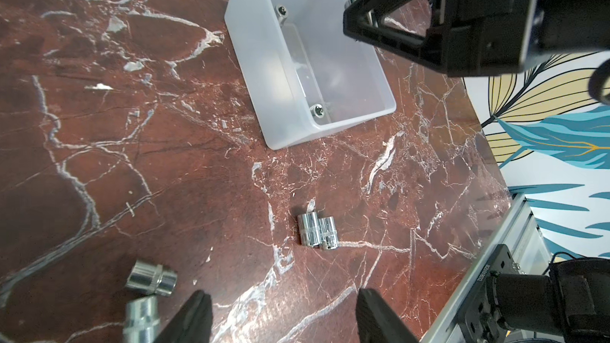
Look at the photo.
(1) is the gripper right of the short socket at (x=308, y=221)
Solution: Nope.
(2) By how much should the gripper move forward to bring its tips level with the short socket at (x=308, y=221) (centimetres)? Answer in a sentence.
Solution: In the gripper's forward direction, the gap from the tips to the short socket at (x=308, y=221) measures 10.7 centimeters.
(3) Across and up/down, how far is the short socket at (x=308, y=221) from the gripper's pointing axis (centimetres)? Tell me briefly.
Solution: Move 2.1 centimeters to the right and 5.7 centimeters down.
